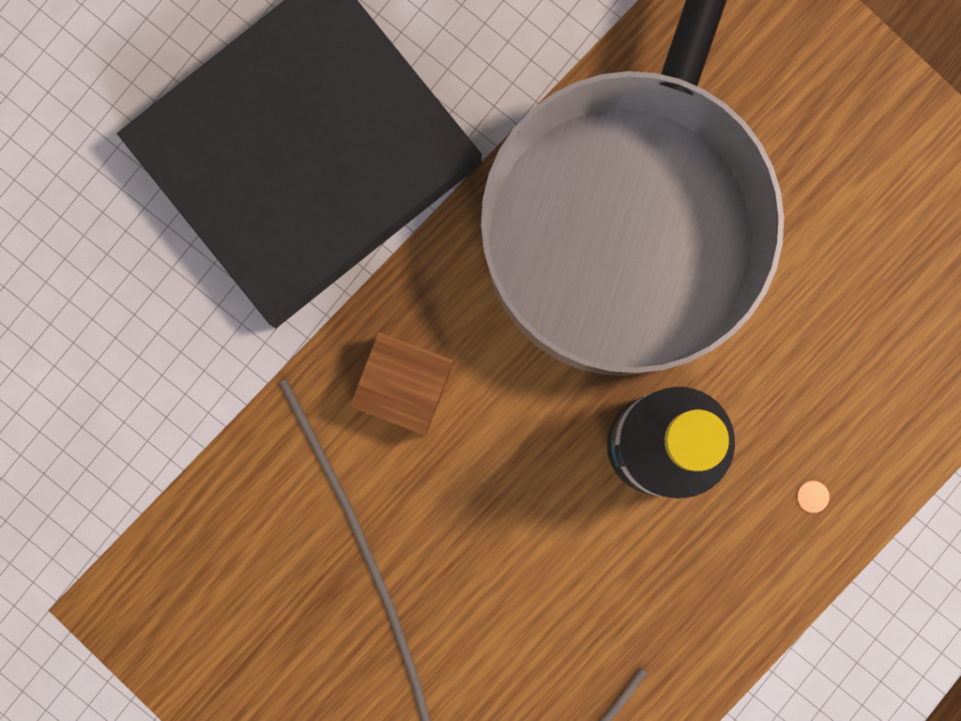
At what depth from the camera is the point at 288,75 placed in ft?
3.900

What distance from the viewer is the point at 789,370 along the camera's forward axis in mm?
1223

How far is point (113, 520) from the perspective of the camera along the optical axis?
3.996ft

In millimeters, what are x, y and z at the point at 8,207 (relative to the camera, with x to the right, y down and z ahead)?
(-287, -93, 1228)

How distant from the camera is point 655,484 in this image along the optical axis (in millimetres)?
1072

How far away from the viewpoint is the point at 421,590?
1.216 meters

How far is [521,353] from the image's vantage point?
122.4 cm

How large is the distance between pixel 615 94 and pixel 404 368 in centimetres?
20.2

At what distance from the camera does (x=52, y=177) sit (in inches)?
48.37

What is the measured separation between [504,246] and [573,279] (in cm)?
4.7

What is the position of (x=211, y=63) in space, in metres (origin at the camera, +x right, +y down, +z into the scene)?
(-0.158, -0.175, 1.189)

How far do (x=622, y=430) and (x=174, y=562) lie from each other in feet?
0.981

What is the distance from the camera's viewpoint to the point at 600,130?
1227 millimetres

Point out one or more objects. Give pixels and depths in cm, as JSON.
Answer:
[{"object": "box", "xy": [300, 150], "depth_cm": 118.6}, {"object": "cube", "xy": [402, 384], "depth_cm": 117.6}]

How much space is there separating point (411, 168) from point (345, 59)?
7.5cm
